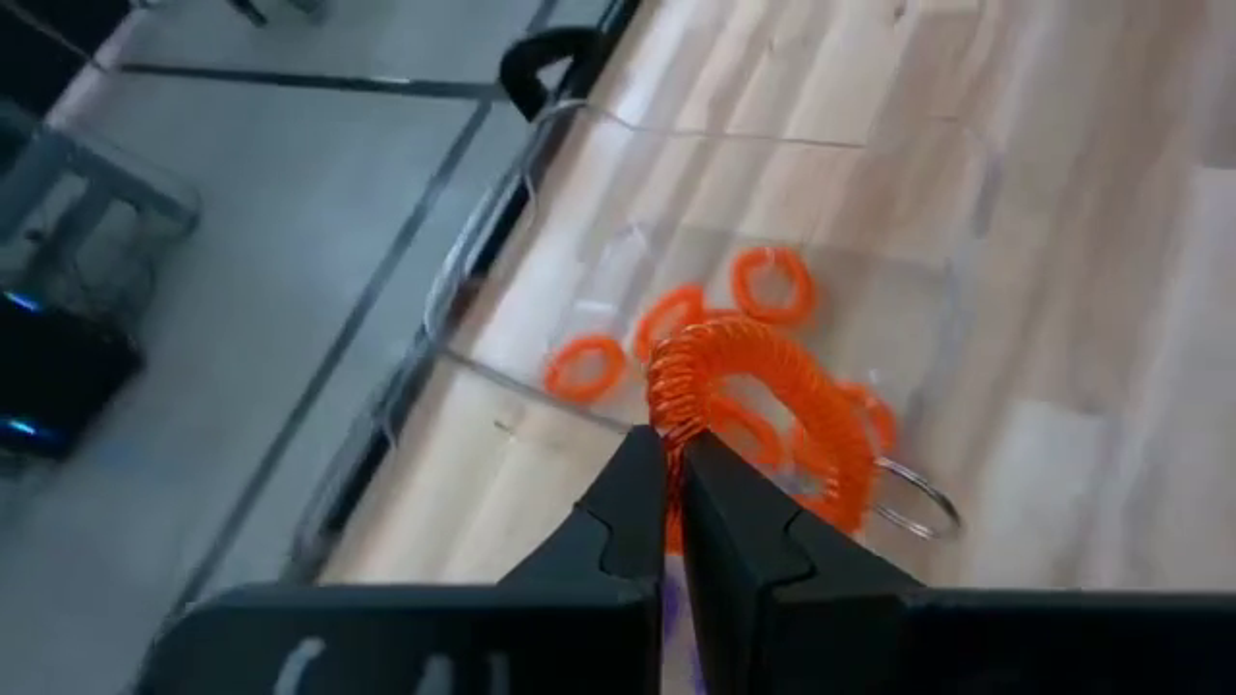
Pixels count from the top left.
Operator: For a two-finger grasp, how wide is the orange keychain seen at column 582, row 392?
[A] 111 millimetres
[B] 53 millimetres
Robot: B
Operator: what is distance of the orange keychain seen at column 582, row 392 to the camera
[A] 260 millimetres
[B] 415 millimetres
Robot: B
